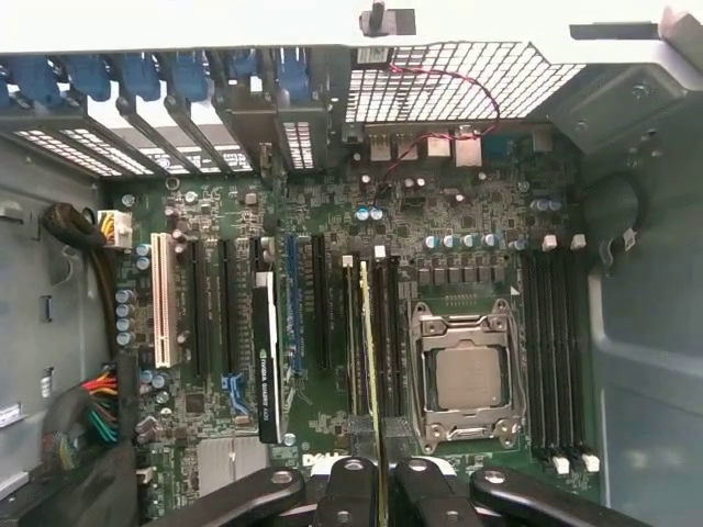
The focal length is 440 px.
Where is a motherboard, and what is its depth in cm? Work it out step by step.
Position in the image: (305, 313)
Endpoints: (120, 343), (581, 315)
Apparent size = sqrt((581 - 120)^2 + (343 - 315)^2) = 462 px
Physical size ≈ 31.0 cm
Distance from the camera = focal length * physical size / apparent size = 440 * 31.0 / 462 = 29.5 cm
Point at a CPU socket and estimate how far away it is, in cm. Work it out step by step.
Position in the image: (469, 394)
Endpoints: (462, 316), (471, 438)
Apparent size = sqrt((471 - 462)^2 + (438 - 316)^2) = 122 px
Physical size ≈ 8.3 cm
Distance from the camera = focal length * physical size / apparent size = 440 * 8.3 / 122 = 29.9 cm
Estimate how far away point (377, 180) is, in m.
0.297
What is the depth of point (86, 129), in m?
0.198
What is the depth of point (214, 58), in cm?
17.7
